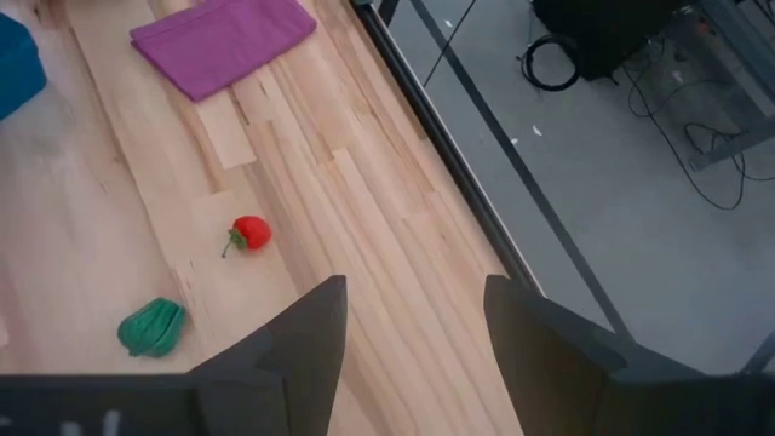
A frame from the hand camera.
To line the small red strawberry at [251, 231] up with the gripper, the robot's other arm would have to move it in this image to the right.
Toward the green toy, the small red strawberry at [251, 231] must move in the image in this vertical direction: down.
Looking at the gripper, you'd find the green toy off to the left in this shot.
